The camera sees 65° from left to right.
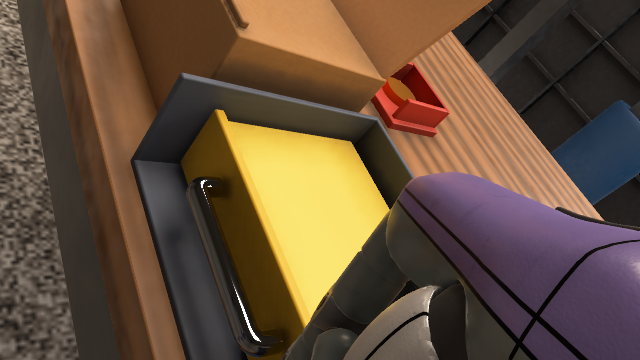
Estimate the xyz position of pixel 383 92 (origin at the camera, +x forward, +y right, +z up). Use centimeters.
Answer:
(80.2, 10.1, 14.0)

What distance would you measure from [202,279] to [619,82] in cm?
478.5

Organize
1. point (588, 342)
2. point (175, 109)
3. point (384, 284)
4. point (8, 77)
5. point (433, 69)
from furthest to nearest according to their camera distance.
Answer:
point (8, 77), point (433, 69), point (175, 109), point (384, 284), point (588, 342)

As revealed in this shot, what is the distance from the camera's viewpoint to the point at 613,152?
11.452 ft

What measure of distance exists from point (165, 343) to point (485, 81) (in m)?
1.171

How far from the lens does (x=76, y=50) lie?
462 mm

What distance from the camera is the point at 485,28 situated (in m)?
5.193

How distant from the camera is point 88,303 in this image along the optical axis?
0.457 metres

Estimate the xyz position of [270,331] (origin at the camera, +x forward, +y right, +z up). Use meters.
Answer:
(0.305, -0.030, -0.092)

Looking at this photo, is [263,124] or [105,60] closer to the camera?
[263,124]

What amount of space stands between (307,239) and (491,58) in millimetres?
2849

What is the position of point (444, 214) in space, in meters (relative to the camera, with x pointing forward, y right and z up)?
(0.107, 0.027, -0.007)

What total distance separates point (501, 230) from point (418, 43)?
431 mm

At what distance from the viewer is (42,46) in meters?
0.614

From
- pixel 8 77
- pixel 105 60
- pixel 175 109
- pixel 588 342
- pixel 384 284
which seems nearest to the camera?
pixel 588 342

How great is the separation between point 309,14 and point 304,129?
119 mm

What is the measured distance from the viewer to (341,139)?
506 mm

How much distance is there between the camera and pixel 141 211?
1.269 feet

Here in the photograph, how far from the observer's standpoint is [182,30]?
443 mm

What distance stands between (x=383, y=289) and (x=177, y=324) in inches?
9.27

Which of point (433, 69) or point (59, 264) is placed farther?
point (59, 264)

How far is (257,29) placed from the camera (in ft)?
1.325

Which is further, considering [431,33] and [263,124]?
[431,33]
